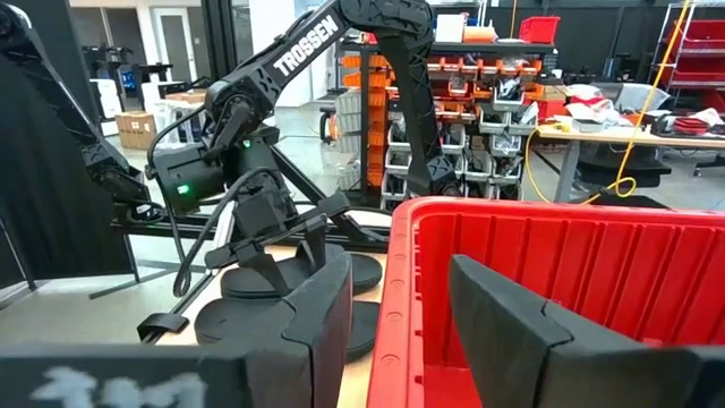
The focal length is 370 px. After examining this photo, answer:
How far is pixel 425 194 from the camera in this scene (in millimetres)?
601

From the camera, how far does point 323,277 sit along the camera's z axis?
8.7cm

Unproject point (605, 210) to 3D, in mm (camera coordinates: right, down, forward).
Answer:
(222, 4, 336)

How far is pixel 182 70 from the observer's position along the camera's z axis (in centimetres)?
476.8

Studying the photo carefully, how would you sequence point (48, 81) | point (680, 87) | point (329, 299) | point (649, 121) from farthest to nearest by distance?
1. point (680, 87)
2. point (649, 121)
3. point (48, 81)
4. point (329, 299)

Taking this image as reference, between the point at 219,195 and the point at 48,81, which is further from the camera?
the point at 48,81

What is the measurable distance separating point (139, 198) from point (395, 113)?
1.781m

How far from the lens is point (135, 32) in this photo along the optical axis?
453.4cm

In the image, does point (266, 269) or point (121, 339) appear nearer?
point (266, 269)

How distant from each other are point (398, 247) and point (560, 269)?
18.6cm

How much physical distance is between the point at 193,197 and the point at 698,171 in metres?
4.696

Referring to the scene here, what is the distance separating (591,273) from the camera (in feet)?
1.157

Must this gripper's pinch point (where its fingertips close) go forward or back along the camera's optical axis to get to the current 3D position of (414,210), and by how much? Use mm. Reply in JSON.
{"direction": "forward", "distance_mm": 231}

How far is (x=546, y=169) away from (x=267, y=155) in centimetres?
353.2

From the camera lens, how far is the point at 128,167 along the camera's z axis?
2.223ft

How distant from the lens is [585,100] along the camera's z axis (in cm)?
231.1

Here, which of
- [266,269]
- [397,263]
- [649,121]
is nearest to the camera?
[397,263]

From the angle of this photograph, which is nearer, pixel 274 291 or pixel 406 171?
pixel 274 291

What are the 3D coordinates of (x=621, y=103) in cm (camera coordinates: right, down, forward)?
(182.7, -72.7, 259.0)

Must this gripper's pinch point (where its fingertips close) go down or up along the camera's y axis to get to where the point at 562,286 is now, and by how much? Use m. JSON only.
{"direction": "down", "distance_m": 0.061}

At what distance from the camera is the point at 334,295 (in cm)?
7.6

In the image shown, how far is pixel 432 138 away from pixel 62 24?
172.9 centimetres

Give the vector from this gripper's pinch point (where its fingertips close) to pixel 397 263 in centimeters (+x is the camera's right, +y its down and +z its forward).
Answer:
(1.2, 2.1, 14.6)

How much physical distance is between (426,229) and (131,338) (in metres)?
1.687

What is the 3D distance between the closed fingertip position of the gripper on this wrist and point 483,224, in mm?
261

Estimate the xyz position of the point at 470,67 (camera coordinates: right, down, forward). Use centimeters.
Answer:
(57.3, -74.6, 197.4)

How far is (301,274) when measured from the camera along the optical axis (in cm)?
52.9
